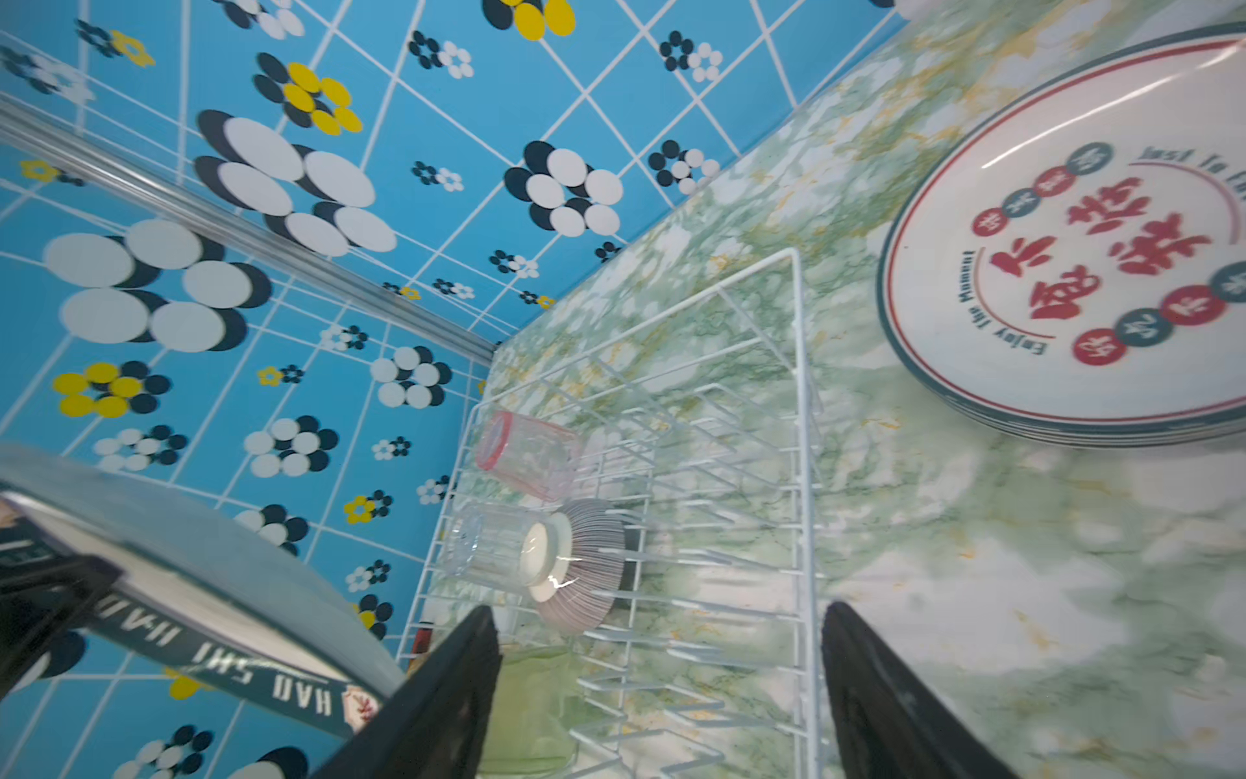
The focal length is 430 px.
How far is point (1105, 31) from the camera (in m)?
0.281
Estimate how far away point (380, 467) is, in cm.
80.6
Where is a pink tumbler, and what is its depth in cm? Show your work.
Location: (525, 450)
Edges: (481, 437), (574, 471)
Size in pixels = √((574 − 481)² + (471 − 437)²) = 99 px
Actual size ≈ 10.7 cm
Depth = focal length × actual size ÷ size in pixels = 430 × 10.7 ÷ 99 = 46.5 cm
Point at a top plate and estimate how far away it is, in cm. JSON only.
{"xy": [1062, 274], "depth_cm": 23.1}
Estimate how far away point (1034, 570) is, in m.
0.212
